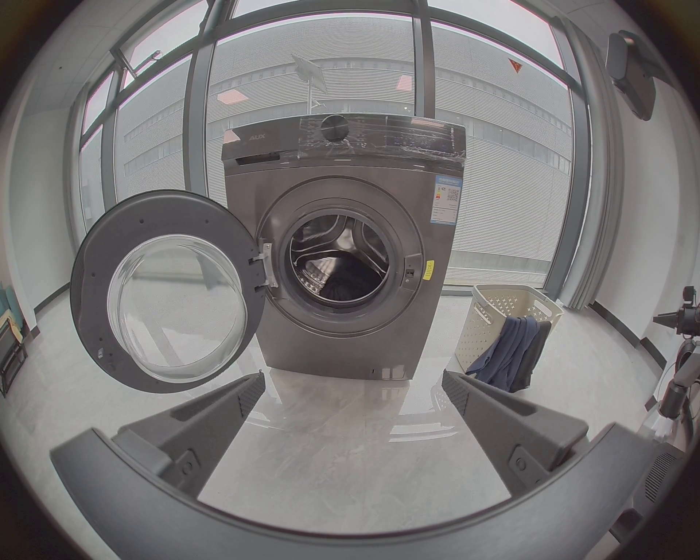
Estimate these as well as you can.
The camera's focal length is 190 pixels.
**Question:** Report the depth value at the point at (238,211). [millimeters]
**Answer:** 439 mm.

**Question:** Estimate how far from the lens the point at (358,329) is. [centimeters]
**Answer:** 57.6 cm.

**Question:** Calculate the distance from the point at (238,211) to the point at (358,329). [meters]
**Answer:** 0.485 m.

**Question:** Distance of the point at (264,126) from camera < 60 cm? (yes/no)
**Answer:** Yes.

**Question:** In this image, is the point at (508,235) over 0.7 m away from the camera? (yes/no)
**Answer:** Yes.

